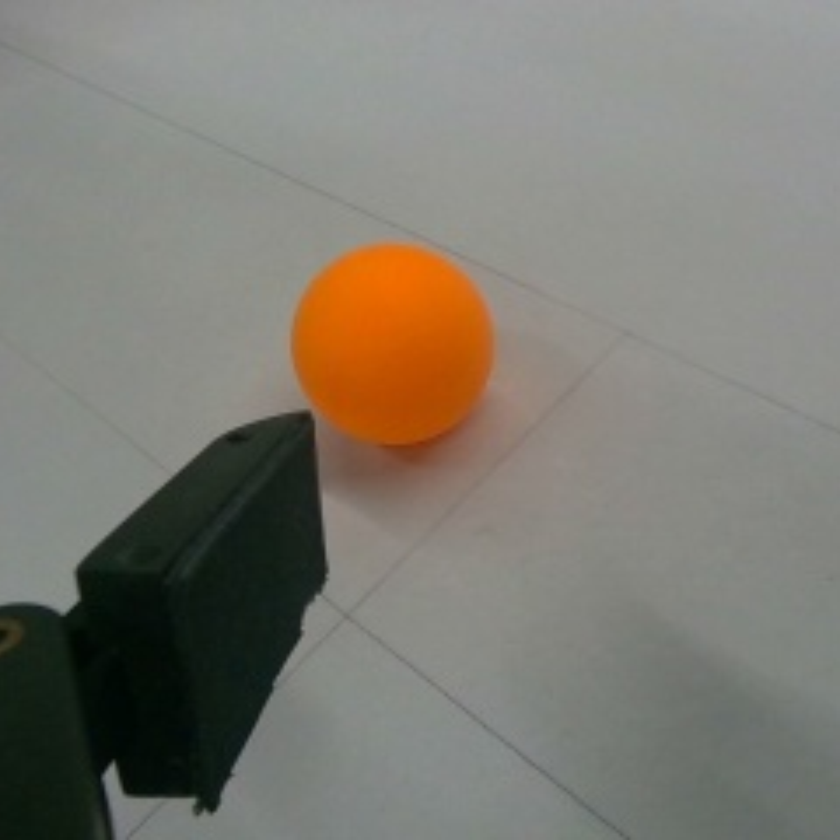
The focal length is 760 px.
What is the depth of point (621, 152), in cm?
23.9
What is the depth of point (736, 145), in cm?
24.0
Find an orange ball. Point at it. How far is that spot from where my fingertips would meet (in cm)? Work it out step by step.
Where the fingertips would meet: pixel (597, 478), depth ≈ 11.2 cm
Orange ball: pixel (393, 323), depth ≈ 13.7 cm
Forward = object depth - fingertip depth = 13.7 - 11.2 = 2.5 cm
Right of the fingertips ≈ -3.5 cm
Down from the fingertips ≈ -2.6 cm
Straight-line distance = √(forward² + right² + down²) = √(2.5² + (-3.5)² + (-2.6)²) = 5.0 cm
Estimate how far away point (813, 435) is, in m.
0.163
